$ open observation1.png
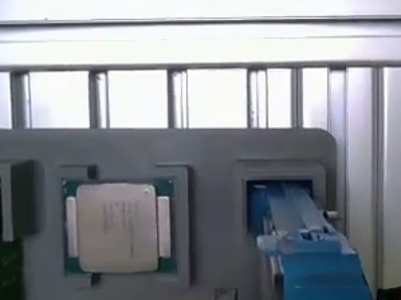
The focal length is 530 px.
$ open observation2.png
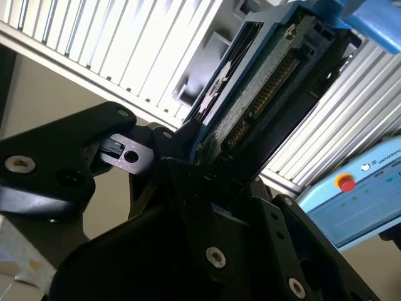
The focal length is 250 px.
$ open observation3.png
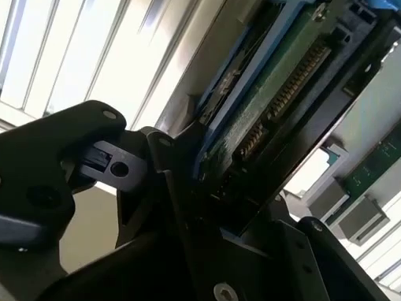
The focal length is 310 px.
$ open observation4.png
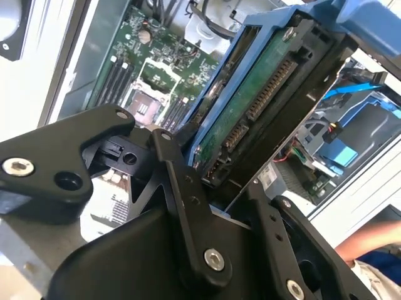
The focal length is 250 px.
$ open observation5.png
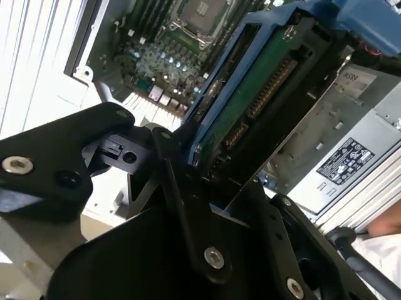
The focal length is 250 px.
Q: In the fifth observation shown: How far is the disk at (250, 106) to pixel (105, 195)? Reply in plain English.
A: Roughly 56.7 centimetres.
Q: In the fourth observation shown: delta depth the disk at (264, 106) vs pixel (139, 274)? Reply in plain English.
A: by 3.5 centimetres
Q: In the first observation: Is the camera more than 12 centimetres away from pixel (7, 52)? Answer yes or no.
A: Yes
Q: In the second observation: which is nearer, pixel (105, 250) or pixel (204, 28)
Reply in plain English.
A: Pixel (105, 250), by the look of it.
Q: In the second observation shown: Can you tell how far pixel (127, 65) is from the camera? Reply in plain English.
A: The depth is 44.6 centimetres.
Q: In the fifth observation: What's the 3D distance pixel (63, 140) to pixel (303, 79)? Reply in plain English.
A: The distance is about 8.4 centimetres.
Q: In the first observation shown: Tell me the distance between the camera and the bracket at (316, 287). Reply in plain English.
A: The camera is 11.0 centimetres from the bracket at (316, 287).
